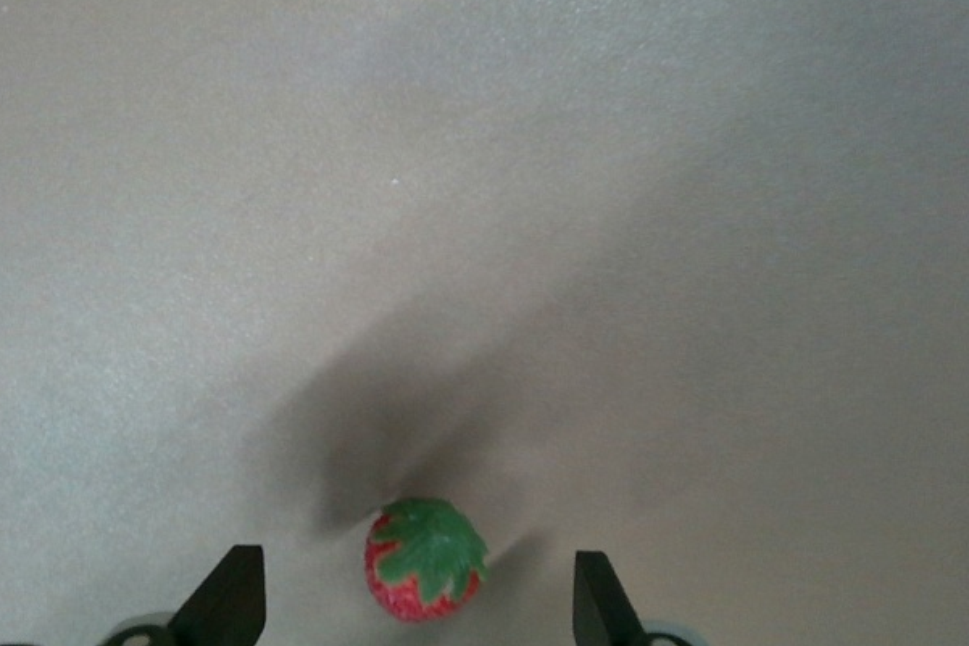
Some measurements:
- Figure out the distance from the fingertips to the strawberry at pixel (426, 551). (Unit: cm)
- About 2.2 cm
